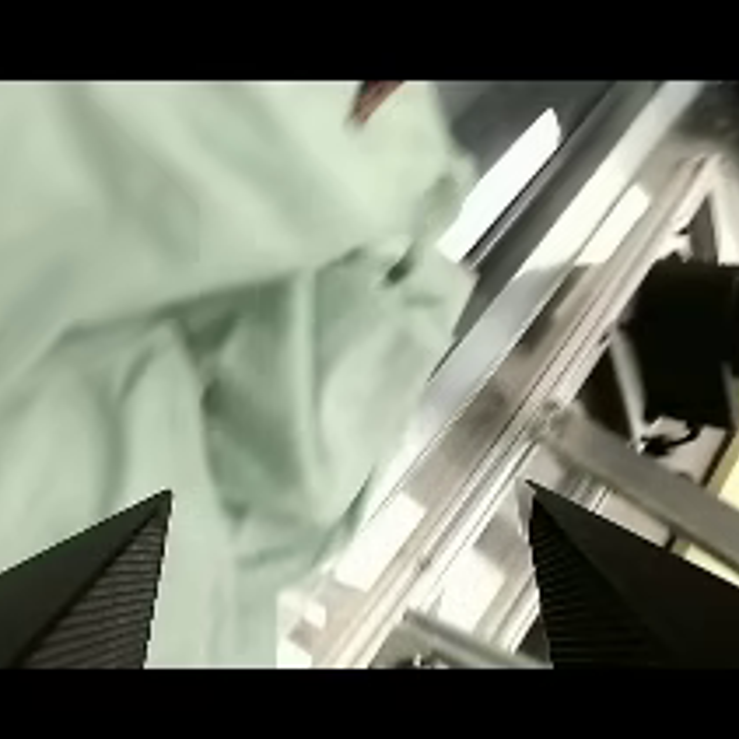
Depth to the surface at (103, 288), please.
It's about 31.9 centimetres away.
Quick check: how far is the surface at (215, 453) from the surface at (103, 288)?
Around 9.8 centimetres.
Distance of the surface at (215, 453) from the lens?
38.2 centimetres or so.
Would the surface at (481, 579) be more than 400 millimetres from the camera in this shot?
yes
